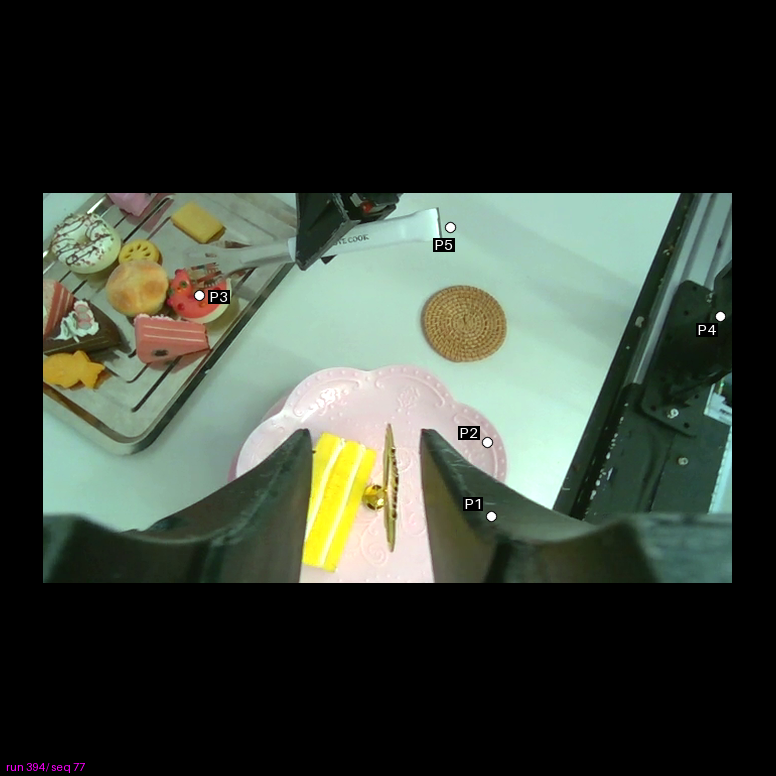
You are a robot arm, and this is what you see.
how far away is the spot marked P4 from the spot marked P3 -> ~53.1 centimeters
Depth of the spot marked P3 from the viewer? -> ~46.8 centimeters
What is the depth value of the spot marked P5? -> ~56.0 centimeters
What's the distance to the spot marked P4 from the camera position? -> ~42.5 centimeters
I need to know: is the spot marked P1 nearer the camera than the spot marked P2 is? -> Yep
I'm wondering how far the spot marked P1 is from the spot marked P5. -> ~54.0 centimeters
